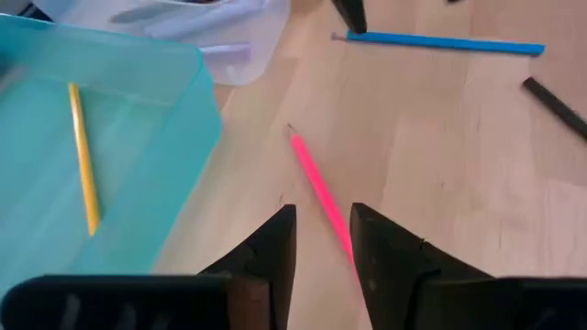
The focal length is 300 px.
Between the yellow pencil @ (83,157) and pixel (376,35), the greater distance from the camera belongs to pixel (376,35).
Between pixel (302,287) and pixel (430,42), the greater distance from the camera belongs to pixel (430,42).
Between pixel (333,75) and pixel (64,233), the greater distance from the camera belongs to pixel (333,75).
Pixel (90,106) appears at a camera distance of 0.256 meters.
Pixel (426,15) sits 0.276 meters from the camera.
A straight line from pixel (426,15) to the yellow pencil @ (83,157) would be 0.321 meters long.
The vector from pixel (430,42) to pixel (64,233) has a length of 0.319 meters.
